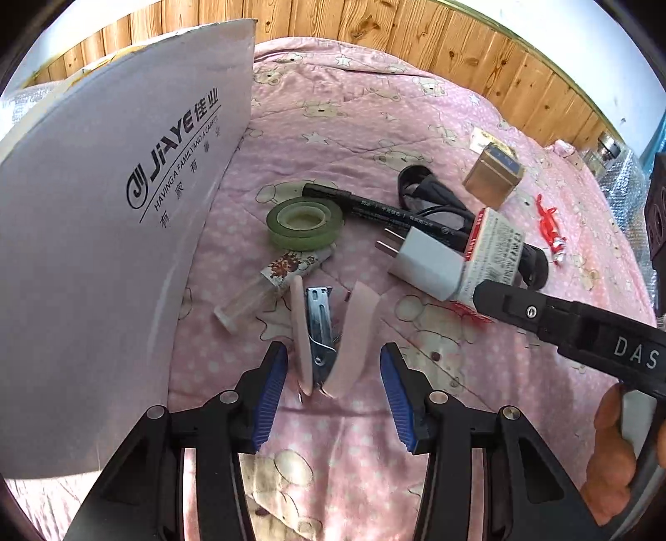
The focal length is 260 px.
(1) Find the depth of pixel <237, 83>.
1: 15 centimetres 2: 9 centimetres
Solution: 1
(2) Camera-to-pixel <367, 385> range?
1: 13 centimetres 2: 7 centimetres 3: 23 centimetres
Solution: 1
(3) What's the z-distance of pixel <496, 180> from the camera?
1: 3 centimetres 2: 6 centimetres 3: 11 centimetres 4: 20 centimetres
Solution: 4
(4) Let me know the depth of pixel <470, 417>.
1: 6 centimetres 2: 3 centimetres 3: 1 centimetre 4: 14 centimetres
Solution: 1
